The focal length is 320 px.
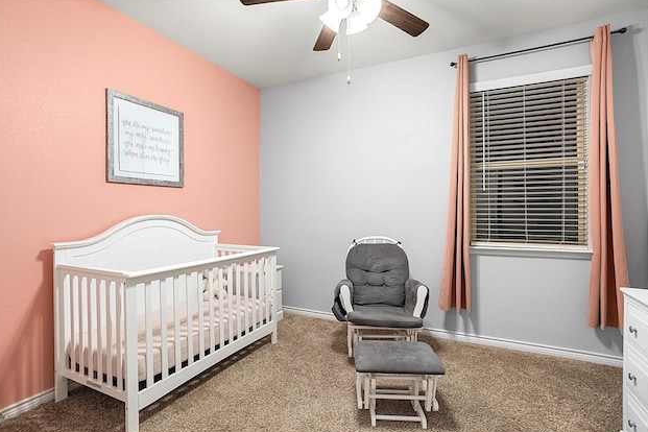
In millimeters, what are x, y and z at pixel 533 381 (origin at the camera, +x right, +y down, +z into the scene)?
(1360, 1073, 2059)

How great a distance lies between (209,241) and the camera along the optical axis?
9.46 feet

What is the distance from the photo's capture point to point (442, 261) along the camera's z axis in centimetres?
279

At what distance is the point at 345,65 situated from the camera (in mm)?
3042

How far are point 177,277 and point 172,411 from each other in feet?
2.38

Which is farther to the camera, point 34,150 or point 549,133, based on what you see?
point 549,133

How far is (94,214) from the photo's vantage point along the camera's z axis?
2056 millimetres

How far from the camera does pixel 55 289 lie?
1799 mm

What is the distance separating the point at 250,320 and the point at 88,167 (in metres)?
1.53

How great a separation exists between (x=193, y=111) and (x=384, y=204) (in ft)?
6.29

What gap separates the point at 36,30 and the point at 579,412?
3676mm

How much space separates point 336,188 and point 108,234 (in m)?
1.98

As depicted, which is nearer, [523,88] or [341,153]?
[523,88]

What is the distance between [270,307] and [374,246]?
1022mm

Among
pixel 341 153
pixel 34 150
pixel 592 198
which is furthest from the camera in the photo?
pixel 341 153

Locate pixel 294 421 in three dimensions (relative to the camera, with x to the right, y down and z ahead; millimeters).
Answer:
(-153, 1074, 1652)

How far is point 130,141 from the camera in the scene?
228 centimetres

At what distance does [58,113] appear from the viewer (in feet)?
6.15

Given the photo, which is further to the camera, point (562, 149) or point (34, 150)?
point (562, 149)

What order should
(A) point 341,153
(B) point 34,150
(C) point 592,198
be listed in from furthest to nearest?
(A) point 341,153, (C) point 592,198, (B) point 34,150

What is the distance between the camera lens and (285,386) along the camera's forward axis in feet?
6.50

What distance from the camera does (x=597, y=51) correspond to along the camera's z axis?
7.22ft

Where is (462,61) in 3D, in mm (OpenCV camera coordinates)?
(1130, -1262, 2594)
